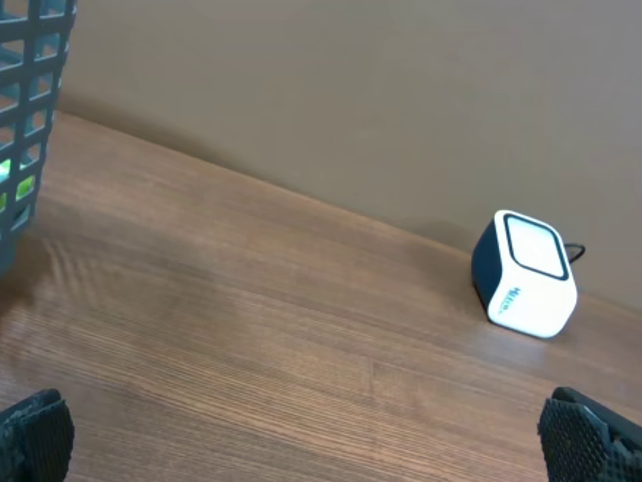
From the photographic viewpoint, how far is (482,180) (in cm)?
60.7

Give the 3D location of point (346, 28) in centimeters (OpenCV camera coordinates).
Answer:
(2.8, -23.8, 53.4)

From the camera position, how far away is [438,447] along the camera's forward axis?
333 millimetres

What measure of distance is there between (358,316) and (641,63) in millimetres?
426

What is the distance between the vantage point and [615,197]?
60.4 cm

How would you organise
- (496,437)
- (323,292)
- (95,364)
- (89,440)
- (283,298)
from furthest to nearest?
(323,292) > (283,298) > (496,437) > (95,364) > (89,440)

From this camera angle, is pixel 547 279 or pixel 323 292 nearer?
pixel 323 292

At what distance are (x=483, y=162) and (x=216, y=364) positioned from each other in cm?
42.6

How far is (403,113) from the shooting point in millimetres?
574

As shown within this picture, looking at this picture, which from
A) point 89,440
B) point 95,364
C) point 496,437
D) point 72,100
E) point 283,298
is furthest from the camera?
point 72,100

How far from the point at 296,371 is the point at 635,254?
20.94 inches

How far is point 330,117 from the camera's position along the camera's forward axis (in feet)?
1.912

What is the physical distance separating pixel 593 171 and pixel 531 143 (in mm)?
87

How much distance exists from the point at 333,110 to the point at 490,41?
0.625 feet

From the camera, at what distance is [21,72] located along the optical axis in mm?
240

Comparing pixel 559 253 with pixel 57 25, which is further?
pixel 559 253

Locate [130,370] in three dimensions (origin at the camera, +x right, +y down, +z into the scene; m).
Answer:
(-0.121, 0.082, 0.297)

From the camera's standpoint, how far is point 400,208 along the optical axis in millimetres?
634

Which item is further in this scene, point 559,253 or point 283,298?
point 559,253

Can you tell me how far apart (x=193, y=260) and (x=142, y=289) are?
0.064m

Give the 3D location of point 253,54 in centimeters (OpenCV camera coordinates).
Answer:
(-8.0, -21.7, 55.4)

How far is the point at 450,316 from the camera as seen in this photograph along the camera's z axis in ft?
1.620

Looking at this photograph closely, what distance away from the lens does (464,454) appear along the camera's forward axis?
337 millimetres
